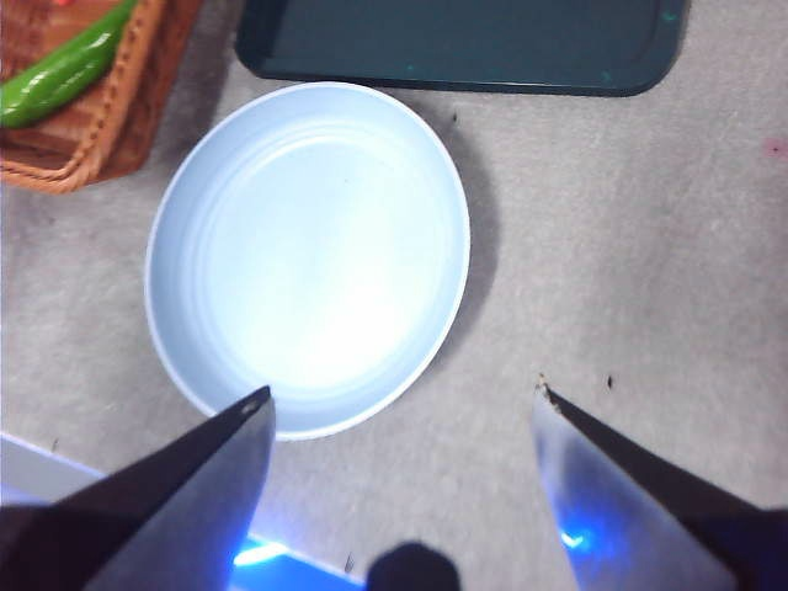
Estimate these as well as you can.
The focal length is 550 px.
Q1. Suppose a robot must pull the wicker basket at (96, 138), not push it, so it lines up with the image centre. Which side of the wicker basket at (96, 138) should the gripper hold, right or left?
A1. right

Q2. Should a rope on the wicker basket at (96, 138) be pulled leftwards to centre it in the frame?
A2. no

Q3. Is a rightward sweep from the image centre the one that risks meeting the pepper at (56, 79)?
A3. no

